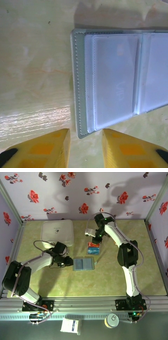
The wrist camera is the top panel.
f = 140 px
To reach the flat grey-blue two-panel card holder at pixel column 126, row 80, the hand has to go right.
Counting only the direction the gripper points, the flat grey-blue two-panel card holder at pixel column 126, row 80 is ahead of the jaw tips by 6.1 centimetres.
